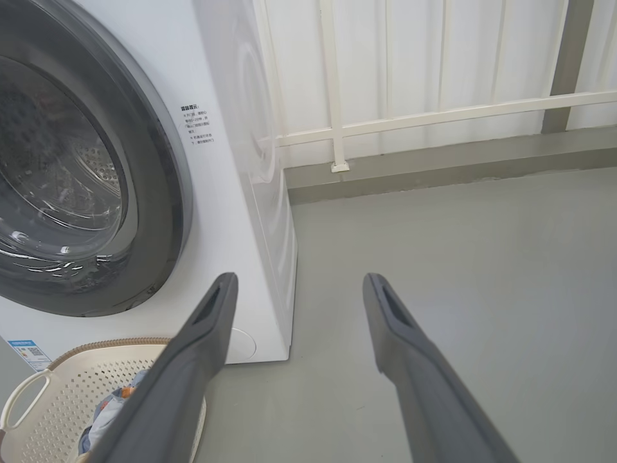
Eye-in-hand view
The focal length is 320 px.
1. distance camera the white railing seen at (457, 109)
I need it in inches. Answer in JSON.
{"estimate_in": 44.8}
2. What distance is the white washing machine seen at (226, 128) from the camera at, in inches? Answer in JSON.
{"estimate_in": 14.8}
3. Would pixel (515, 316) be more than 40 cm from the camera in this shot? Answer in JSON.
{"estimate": true}
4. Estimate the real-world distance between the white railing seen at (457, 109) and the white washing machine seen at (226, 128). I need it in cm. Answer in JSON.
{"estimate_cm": 102.8}
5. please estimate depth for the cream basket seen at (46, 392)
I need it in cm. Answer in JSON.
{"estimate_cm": 49.3}
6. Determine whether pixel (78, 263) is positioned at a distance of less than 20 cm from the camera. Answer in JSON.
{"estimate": false}
